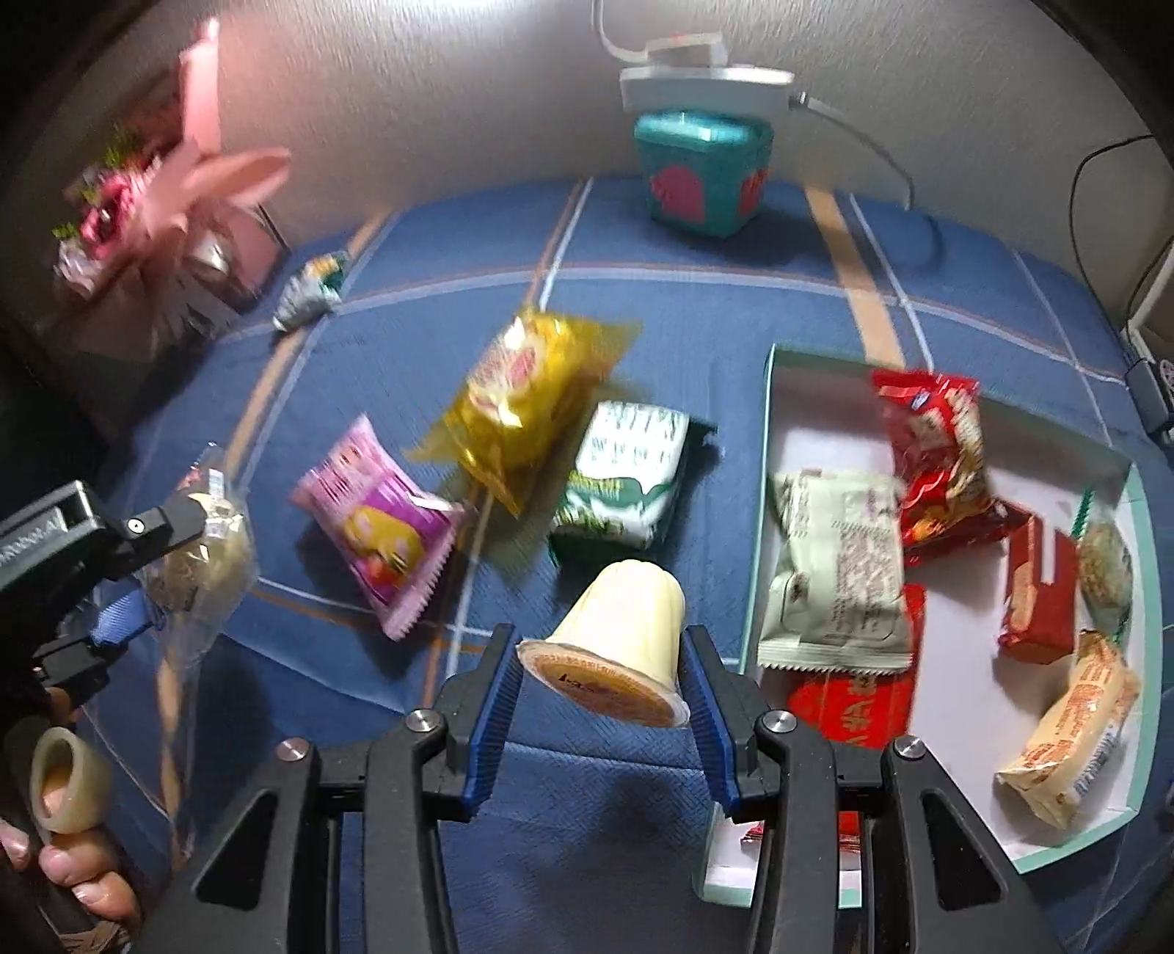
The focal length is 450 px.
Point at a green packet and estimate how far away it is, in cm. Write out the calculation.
Location: (621, 492)
Edge pixels: (574, 466), (673, 508)
Size in pixels = sqrt((673 - 574)**2 + (508 - 466)**2) = 108 px
Real size ~ 4.3 cm
Distance = focal length * real size / size in pixels = 450 * 4.3 / 108 = 17.9 cm
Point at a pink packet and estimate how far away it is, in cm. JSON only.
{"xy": [393, 531], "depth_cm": 17.6}
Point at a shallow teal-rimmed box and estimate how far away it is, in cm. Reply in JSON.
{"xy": [825, 389], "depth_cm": 19.4}
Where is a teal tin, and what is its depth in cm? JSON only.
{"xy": [703, 164], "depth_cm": 21.3}
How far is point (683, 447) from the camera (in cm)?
18.2
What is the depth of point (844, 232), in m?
0.260
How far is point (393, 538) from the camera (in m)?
0.176
